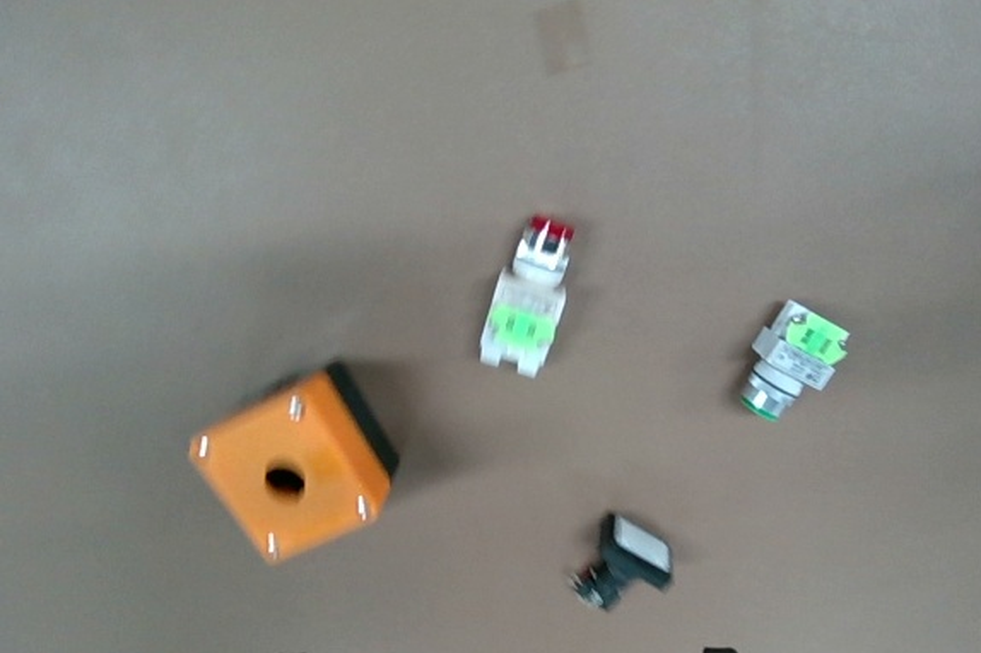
<question>Can the hand, opened 6 centimeters, get around the orange box? Reply YES or NO.</question>
<answer>NO</answer>
<question>Checking: how far is the orange box from my camera right now?</question>
<answer>34.0 centimeters</answer>
